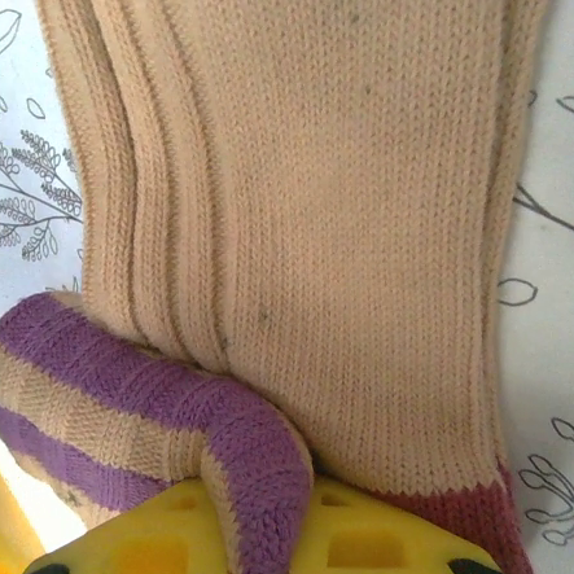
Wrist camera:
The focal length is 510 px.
The planar move that aligns the end effector with the tan sock at (x=297, y=169) is 1 centimeter right and 6 centimeters up.
